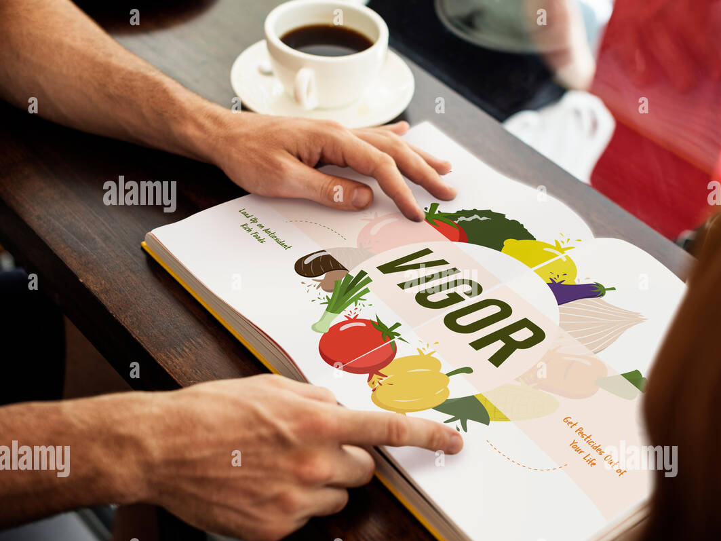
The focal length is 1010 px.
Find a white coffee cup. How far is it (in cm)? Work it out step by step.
Position in the image: (323, 69)
Opposite edges: (264, 35), (382, 68)
Apparent span = √((382 - 264)² + (68 - 35)²) = 123 px
Actual span ≈ 9.9 cm
Depth = focal length × actual span / apparent span = 1010 × 9.9 / 123 = 81.3 cm
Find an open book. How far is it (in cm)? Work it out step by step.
Position in the image: (456, 348)
Opposite edges: (226, 203), (650, 472)
Apparent span = √((650 - 226)² + (472 - 203)²) = 502 px
Actual span ≈ 32.8 cm
Depth = focal length × actual span / apparent span = 1010 × 32.8 / 502 = 66.0 cm
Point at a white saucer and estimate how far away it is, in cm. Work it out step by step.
Position in the image: (353, 115)
Opposite edges: (231, 82), (409, 100)
Apparent span = √((409 - 231)² + (100 - 82)²) = 179 px
Actual span ≈ 15.0 cm
Depth = focal length × actual span / apparent span = 1010 × 15.0 / 179 = 84.6 cm
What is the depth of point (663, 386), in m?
0.467
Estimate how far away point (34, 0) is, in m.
0.844
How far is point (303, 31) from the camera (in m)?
0.846
